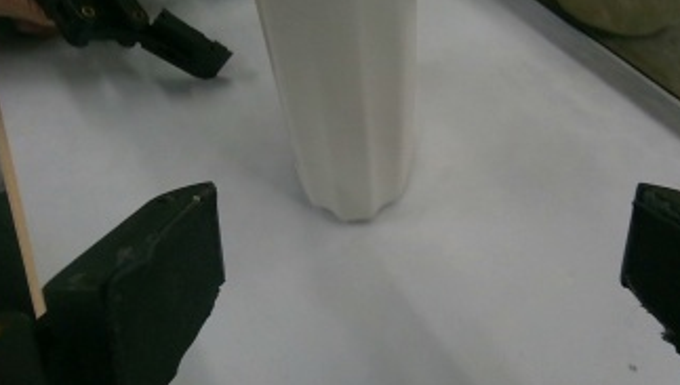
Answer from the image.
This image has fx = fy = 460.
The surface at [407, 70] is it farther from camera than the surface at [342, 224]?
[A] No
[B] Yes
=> [A] No
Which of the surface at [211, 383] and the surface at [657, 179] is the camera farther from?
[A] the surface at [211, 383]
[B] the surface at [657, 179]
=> [B] the surface at [657, 179]
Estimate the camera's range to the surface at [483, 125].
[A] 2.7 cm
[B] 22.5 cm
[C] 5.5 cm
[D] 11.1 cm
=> [B] 22.5 cm
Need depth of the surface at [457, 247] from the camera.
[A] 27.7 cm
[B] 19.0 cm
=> [B] 19.0 cm
